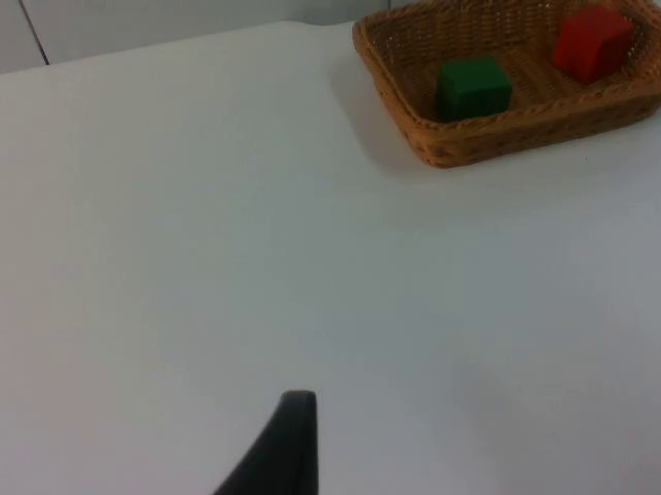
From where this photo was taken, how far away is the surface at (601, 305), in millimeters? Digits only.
475
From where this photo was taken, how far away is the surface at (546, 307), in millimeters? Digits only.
475
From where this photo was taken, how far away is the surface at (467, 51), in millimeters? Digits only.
661
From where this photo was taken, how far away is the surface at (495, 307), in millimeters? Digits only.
476
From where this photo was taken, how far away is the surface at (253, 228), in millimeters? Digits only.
532
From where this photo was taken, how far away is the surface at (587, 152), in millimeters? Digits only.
583
